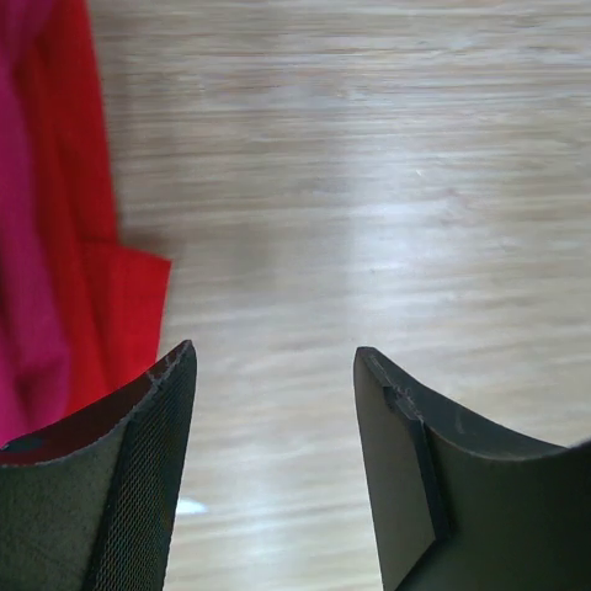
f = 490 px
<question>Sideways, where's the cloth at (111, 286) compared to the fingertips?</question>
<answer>Roughly 59 millimetres to the left.</answer>
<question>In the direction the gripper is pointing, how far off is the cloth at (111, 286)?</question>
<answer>Estimated 31 millimetres.</answer>
